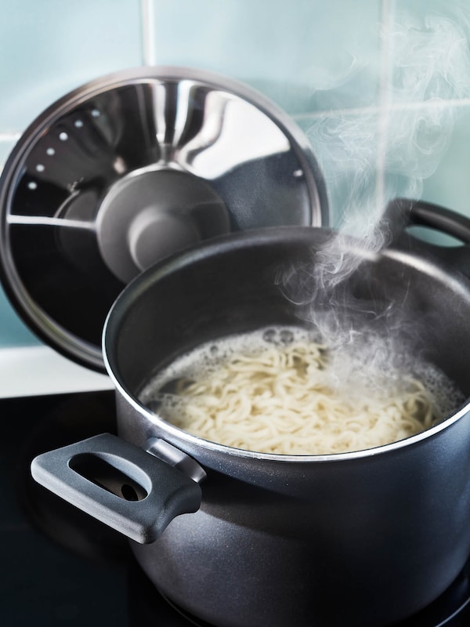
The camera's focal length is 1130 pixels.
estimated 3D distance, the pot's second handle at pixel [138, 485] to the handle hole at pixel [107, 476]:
3.5 cm
